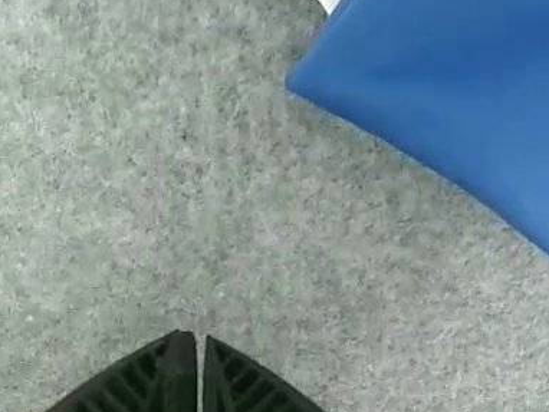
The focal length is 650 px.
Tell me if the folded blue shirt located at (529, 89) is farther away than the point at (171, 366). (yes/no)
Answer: Yes
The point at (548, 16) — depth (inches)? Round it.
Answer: Roughly 8 in
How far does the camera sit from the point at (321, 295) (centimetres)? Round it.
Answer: Roughly 24 cm
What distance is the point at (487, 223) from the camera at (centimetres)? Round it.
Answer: Roughly 24 cm
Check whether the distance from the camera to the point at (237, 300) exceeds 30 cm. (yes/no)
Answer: No
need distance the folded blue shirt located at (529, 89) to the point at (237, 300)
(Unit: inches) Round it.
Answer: Roughly 5 in
